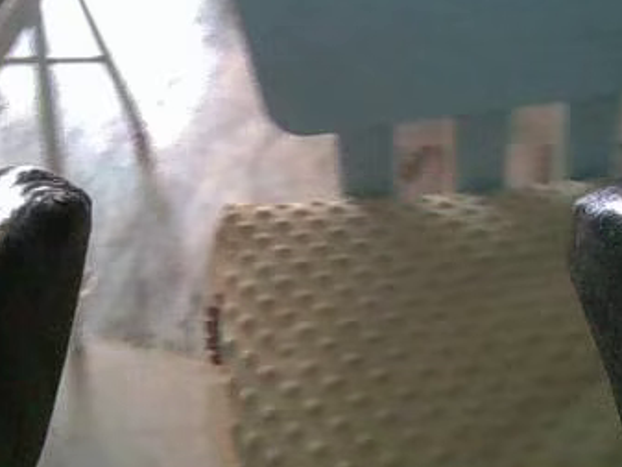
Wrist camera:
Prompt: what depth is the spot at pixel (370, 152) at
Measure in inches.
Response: In camera coordinates, the spot at pixel (370, 152) has a depth of 22.1 inches.

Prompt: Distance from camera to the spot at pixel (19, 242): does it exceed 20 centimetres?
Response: no

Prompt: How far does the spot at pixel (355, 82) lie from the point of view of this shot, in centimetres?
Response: The depth of the spot at pixel (355, 82) is 52.0 centimetres.

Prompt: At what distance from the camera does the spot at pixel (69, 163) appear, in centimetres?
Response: The distance between the lens and the spot at pixel (69, 163) is 118.0 centimetres.

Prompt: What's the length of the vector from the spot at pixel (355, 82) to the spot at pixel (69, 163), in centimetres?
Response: Measured point to point, the spot at pixel (355, 82) and the spot at pixel (69, 163) are 78.1 centimetres apart.

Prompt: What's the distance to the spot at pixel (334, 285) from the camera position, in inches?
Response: The estimated depth of the spot at pixel (334, 285) from the camera is 20.0 inches.

